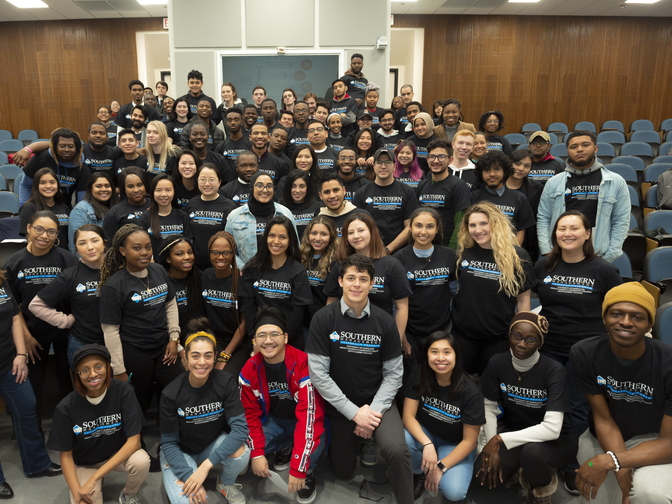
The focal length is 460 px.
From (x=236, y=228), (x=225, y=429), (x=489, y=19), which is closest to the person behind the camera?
(x=225, y=429)

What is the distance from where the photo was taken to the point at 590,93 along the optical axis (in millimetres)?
12208

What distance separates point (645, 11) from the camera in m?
11.5

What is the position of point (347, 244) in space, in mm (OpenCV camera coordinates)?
(61, -47, 2861)

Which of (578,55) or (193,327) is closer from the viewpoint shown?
(193,327)

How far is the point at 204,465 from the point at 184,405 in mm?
322

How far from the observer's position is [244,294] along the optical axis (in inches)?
112

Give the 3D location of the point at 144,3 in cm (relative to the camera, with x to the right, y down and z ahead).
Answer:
(-409, -528, 934)

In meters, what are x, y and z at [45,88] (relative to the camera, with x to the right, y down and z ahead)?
(-7.18, -4.04, 10.57)

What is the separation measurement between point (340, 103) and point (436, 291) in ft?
13.5

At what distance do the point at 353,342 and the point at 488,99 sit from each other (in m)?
10.9

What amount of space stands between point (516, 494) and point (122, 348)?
237 centimetres

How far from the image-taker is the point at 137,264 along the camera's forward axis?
254 cm

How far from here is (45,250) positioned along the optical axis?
8.84 ft

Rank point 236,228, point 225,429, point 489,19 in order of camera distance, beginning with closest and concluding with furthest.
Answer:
point 225,429, point 236,228, point 489,19

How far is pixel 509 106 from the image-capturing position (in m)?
11.9

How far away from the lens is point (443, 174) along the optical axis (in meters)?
3.66

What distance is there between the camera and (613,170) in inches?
261

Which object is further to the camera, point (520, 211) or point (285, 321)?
point (520, 211)

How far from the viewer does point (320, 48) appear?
7.29 m

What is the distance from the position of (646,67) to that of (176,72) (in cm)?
1156

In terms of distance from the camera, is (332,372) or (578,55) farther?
(578,55)

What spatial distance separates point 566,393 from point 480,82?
1071 centimetres
